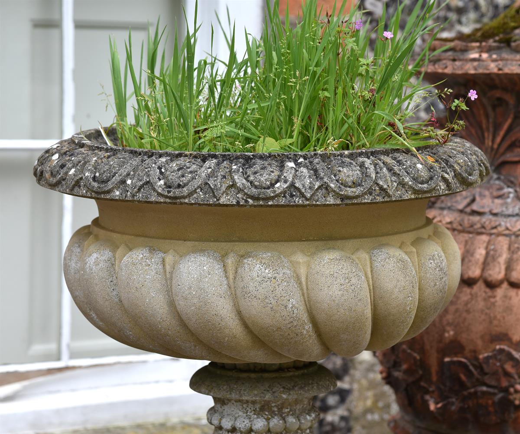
The point at x=197, y=331 and the urn pedestal foot at pixel x=263, y=396 sit about 19 cm from each other.
From the viewpoint of this photo, the stone urn at pixel x=261, y=261 is 133 cm away.
The estimated depth of the urn pedestal foot from the camera is 149 cm.
Of the point at x=156, y=133 and the carved stone rim, nearest the camera position is the carved stone rim.
